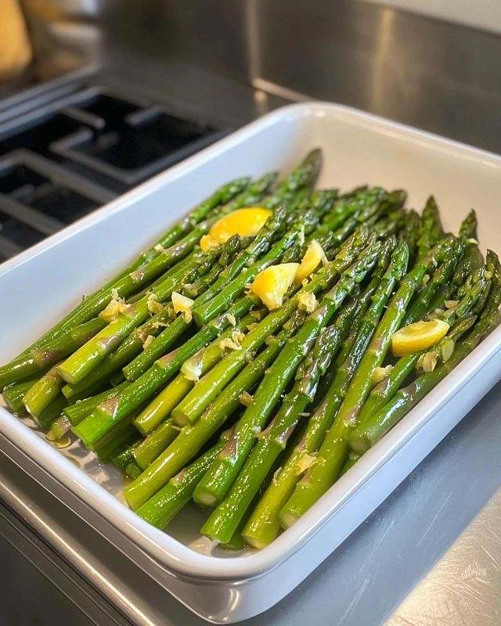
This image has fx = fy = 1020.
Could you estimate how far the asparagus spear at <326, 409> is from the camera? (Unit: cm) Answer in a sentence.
In this image, the depth of the asparagus spear at <326, 409> is roughly 44.6 centimetres.
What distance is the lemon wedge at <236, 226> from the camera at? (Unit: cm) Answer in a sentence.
Measured from the camera, the lemon wedge at <236, 226> is 55.3 centimetres away.
